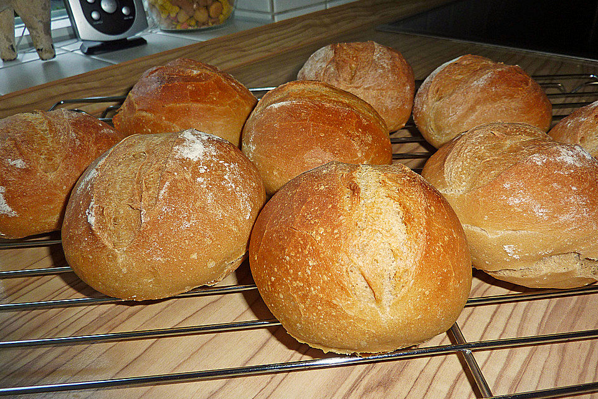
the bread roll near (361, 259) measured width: 9.3 centimetres.
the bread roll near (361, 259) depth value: 24.1 centimetres.
